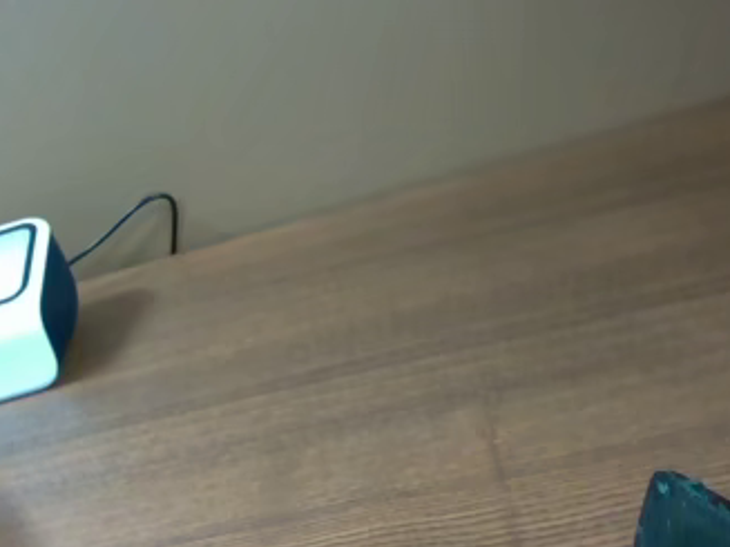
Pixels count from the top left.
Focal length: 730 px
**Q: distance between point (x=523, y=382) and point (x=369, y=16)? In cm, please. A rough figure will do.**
32 cm

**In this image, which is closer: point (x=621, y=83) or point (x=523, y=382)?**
point (x=523, y=382)

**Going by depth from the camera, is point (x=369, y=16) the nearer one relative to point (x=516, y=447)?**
no

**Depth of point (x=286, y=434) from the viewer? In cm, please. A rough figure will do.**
40 cm

